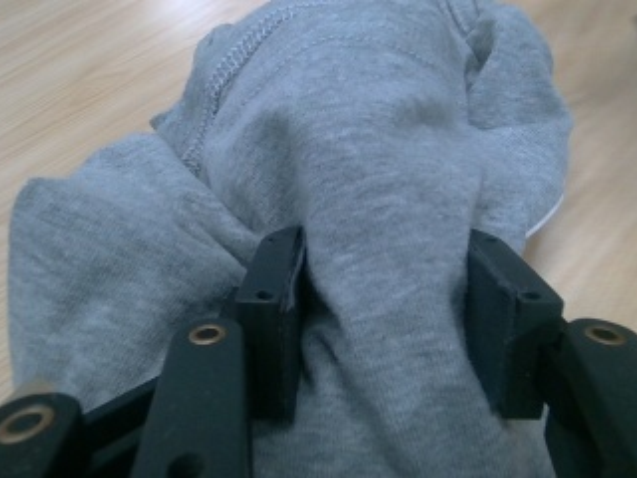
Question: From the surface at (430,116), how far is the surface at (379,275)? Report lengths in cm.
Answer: ~4.9 centimeters.

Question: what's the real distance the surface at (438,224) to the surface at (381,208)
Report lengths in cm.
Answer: ~1.3 centimeters.

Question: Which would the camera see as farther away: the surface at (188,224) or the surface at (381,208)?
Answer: The surface at (188,224).

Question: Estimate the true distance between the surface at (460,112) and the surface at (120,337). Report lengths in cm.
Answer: ~11.1 centimeters.

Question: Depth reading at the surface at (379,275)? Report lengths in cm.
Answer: ~8.3 centimeters.

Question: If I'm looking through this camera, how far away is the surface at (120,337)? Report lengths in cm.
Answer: ~10.1 centimeters.

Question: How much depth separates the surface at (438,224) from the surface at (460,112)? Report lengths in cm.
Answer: ~3.9 centimeters.

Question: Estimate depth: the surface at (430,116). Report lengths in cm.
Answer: ~10.9 centimeters.

